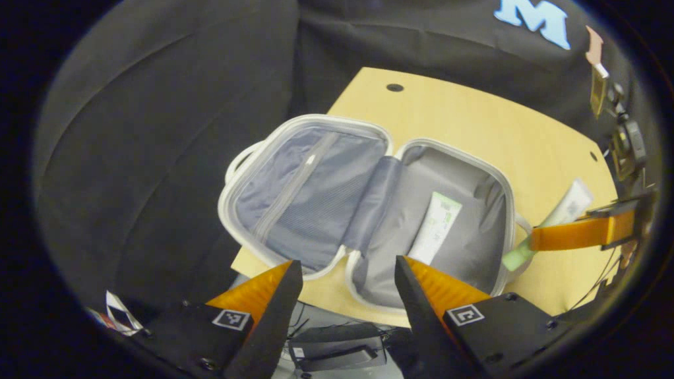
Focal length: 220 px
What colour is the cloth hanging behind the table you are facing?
Black
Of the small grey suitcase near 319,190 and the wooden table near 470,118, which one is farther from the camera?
The wooden table.
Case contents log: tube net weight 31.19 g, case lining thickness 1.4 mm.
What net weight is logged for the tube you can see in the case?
The logged net weight of the tube is 31.19 g.
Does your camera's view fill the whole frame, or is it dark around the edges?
Dark around the edges
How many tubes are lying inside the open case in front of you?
One
